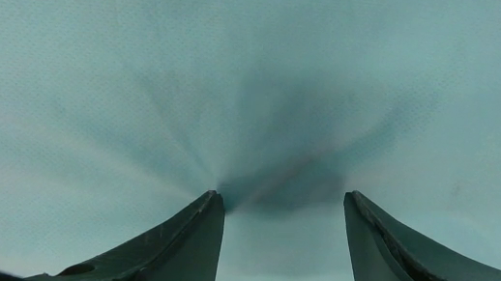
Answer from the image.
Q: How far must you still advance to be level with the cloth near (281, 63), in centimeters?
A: Approx. 2.8 cm
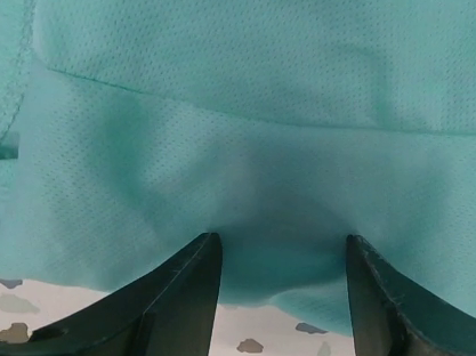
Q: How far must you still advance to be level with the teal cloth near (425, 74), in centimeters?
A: Approx. 2.0 cm
